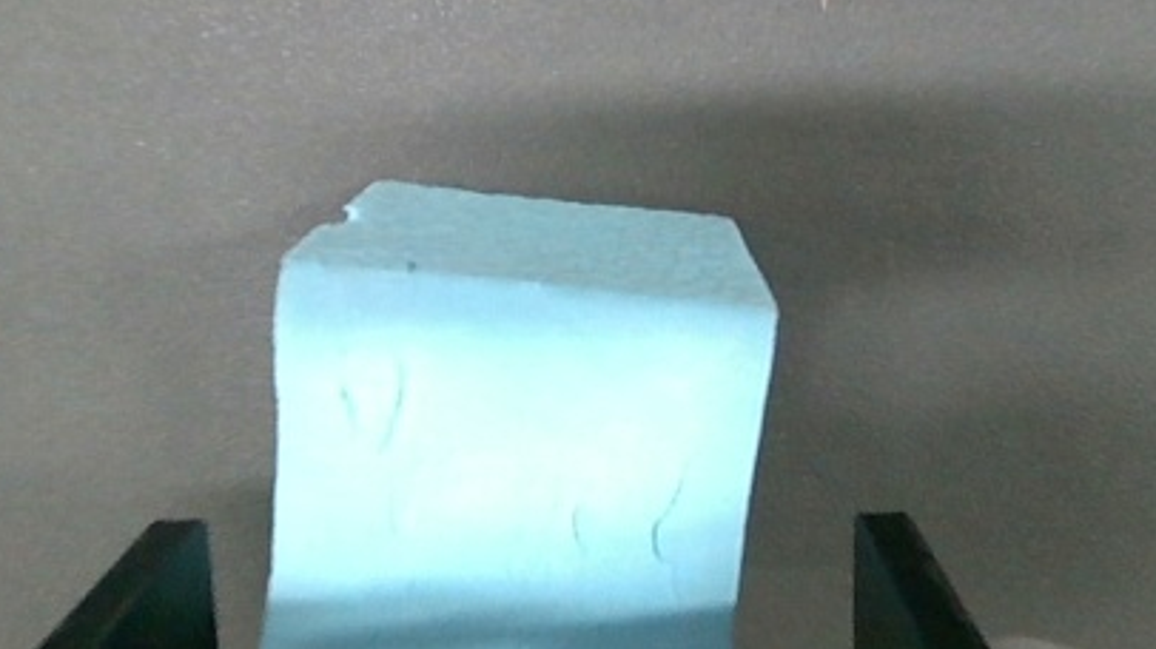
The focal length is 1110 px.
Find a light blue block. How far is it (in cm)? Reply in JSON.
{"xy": [525, 385], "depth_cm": 12.2}
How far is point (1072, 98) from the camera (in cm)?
17.6
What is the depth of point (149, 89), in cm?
17.8
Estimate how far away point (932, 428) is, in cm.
18.4
